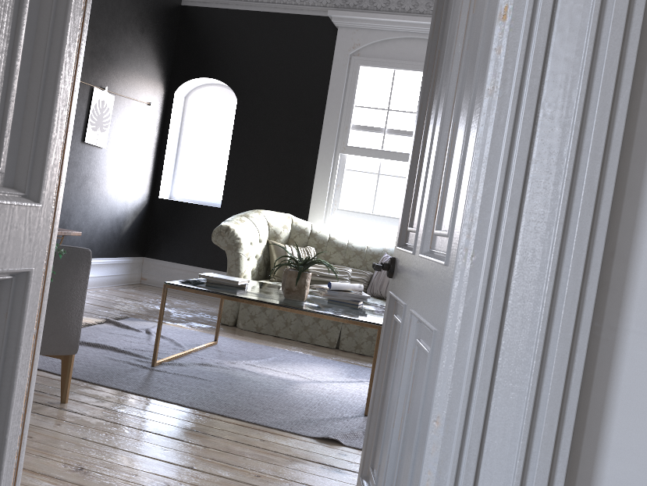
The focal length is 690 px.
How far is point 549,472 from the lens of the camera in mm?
809

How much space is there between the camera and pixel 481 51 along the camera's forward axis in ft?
5.41

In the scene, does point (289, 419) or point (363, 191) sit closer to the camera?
point (289, 419)

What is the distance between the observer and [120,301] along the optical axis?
6.87 metres

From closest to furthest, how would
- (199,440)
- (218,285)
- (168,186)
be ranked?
(199,440) < (218,285) < (168,186)

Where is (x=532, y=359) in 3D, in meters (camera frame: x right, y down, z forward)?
(0.25, 0.14, 0.83)

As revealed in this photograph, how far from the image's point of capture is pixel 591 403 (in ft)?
2.77

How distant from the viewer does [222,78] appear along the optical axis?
327 inches

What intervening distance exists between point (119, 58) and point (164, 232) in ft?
7.17

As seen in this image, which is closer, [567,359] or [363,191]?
[567,359]

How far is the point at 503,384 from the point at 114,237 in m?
7.41

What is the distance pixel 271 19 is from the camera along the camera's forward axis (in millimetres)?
8152

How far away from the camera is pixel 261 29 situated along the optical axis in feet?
26.8

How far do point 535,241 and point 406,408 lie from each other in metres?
1.21

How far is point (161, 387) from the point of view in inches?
159

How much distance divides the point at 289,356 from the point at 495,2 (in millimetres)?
4250

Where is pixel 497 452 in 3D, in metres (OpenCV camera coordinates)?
(0.21, 0.25, 0.84)

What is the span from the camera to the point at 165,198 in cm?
864

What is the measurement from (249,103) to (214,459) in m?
5.78

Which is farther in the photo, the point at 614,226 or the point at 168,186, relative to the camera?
the point at 168,186

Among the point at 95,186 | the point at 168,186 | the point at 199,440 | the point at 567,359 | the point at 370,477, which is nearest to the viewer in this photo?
the point at 567,359

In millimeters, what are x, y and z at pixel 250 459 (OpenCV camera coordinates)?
(-335, 982, 3150)

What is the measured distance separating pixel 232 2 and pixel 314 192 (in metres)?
2.53
